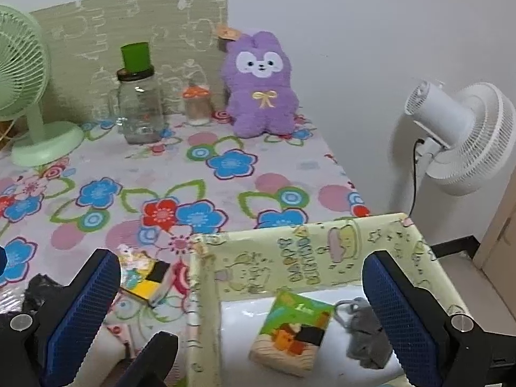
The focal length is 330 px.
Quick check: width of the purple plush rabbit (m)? 0.119
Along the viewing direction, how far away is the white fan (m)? 0.601
